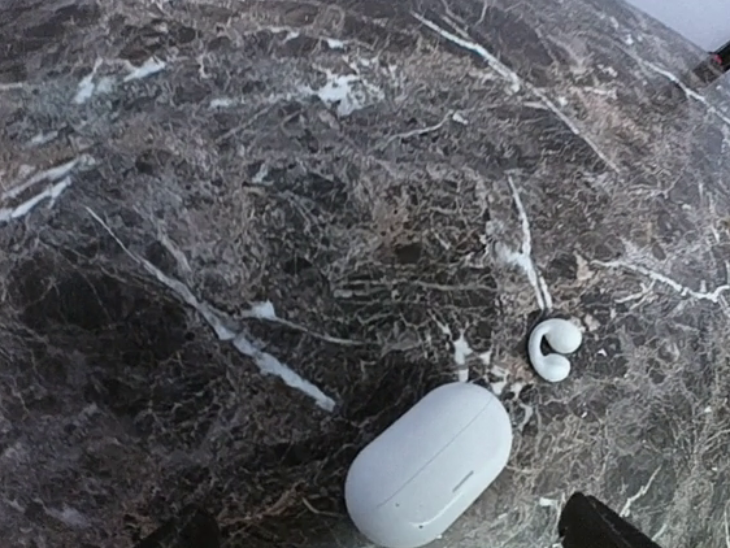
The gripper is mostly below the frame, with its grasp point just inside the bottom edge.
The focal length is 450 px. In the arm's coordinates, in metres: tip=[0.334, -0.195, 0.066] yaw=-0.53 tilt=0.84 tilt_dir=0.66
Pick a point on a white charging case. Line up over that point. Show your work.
White charging case: pixel (413, 481)
Spot straight below the gripper: (329, 505)
Error right in the picture: about 0.020 m
Error up in the picture: about 0.009 m
Picture right, in the arm's axes = (cos(yaw), sin(yaw)) = (cos(-0.53), sin(-0.53)) = (0.863, -0.506)
Picture up, in the arm's axes = (-sin(yaw), cos(yaw)) = (0.506, 0.863)
Move = error right * picture right + error up * picture up = 0.020 * (0.863, -0.506) + 0.009 * (0.506, 0.863) = (0.022, -0.002) m
New position = tip + move = (0.334, -0.195) + (0.022, -0.002) = (0.356, -0.197) m
Distance to move = sqrt(0.022^2 + (-0.002)^2) = 0.022 m
Lined up before moving (within 0.02 m)? 0.022 >= 0.02, so no
